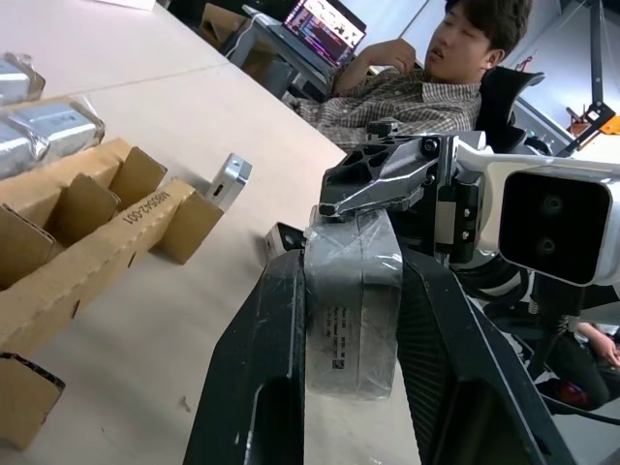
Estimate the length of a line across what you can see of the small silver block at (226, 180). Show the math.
Actual span ≈ 2.3 cm
Opposite edges: (217, 174), (241, 190)
Span in the image = √((241 - 217)² + (190 - 174)²) = 29 px
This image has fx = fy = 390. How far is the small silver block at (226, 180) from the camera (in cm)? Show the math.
Distance from the camera = focal length × actual span / span in the image = 390 × 2.3 / 29 = 30.9 cm
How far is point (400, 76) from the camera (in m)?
0.99
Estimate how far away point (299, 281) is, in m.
0.08
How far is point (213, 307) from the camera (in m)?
0.25
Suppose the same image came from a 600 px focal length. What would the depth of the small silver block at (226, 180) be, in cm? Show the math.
Distance from the camera = focal length × actual span / span in the image = 600 × 2.3 / 29 = 47.6 cm
